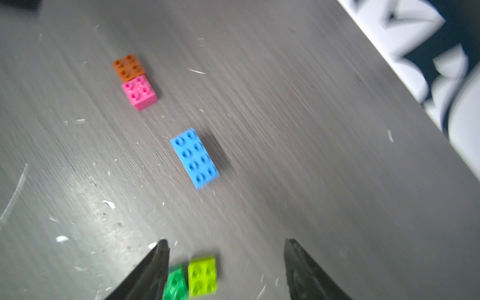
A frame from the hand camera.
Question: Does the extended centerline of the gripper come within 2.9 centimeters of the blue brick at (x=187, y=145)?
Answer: no

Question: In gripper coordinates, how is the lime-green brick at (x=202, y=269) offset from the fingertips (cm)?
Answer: left: 3.7 centimeters, then down: 11.8 centimeters, then forward: 5.7 centimeters

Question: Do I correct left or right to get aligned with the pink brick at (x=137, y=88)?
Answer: left

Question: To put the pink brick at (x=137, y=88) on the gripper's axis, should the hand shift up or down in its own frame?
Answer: up

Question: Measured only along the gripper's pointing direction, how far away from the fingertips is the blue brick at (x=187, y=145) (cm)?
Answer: 12.1 centimeters

